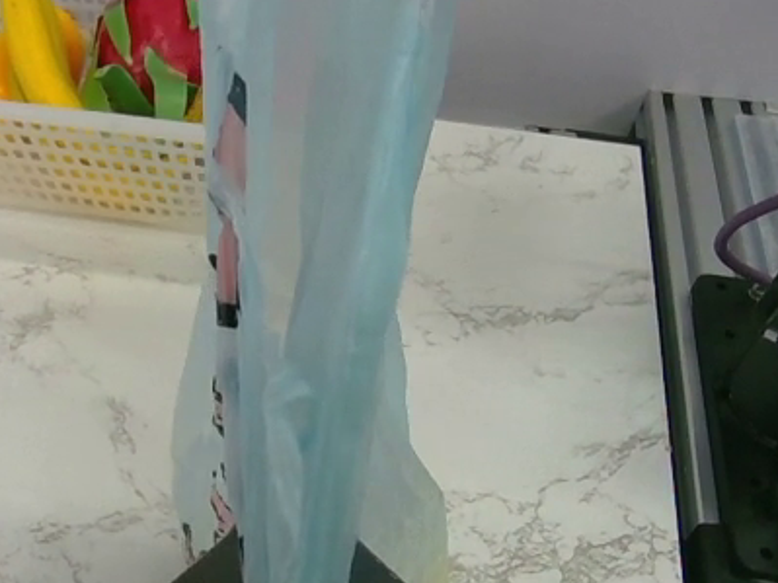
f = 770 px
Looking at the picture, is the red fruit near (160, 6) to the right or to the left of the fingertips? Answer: left
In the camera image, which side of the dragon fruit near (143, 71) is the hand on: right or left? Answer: right
